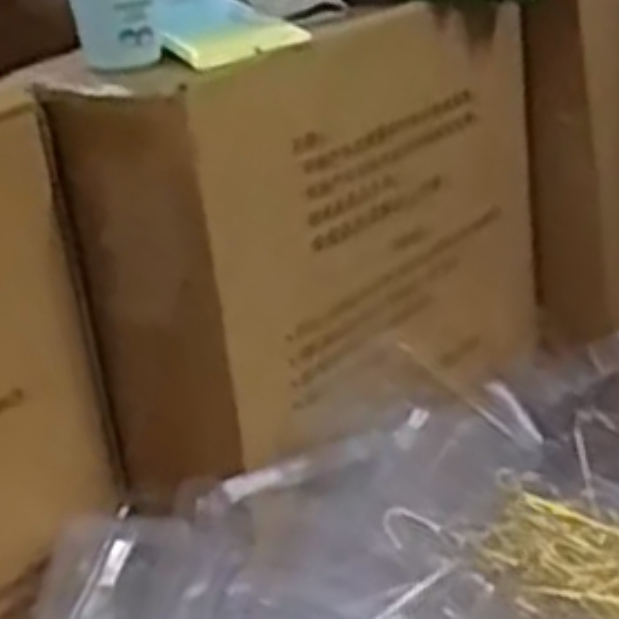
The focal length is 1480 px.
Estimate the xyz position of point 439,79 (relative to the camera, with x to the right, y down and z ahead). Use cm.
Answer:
(6.5, -11.5, 74.5)

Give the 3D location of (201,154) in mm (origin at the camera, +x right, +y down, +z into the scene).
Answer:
(-43, -61, 591)

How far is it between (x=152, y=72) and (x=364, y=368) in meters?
0.164

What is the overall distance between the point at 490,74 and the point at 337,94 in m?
0.147

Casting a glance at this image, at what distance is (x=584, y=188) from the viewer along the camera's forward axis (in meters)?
0.807

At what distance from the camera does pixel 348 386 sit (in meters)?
0.676

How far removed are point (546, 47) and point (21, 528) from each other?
384 millimetres

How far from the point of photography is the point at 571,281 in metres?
0.833

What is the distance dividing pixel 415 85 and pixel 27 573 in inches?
11.69

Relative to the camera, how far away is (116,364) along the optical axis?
65.3 centimetres

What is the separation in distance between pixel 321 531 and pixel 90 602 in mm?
113

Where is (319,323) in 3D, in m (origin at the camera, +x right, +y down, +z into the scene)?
(0.005, 0.007, 0.675)

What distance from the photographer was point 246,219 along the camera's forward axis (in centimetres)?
61.9

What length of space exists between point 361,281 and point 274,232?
0.080m

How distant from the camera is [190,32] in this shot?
65.2 cm

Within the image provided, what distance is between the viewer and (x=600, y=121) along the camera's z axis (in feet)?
2.632

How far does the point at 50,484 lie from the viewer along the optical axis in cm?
63.1

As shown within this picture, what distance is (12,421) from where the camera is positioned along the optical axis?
612 millimetres
